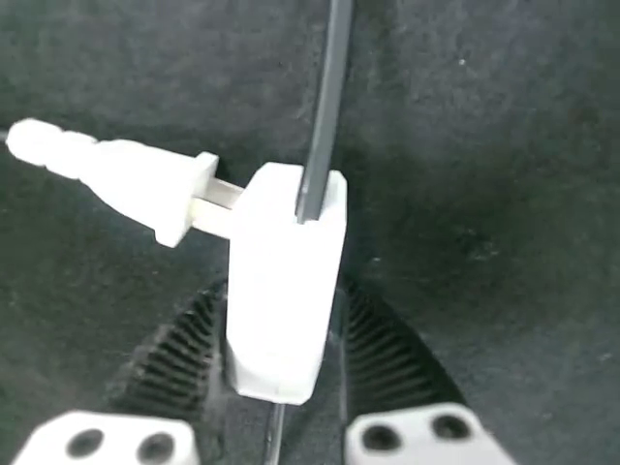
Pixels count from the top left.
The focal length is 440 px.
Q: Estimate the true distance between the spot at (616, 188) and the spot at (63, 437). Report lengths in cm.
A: Somewhere around 12.9 cm.
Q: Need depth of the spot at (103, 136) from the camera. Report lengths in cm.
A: Looks like 10.8 cm.
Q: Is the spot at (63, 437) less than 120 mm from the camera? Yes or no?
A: Yes
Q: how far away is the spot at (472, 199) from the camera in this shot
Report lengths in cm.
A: Somewhere near 11.1 cm.
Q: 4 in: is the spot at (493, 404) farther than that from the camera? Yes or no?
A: Yes
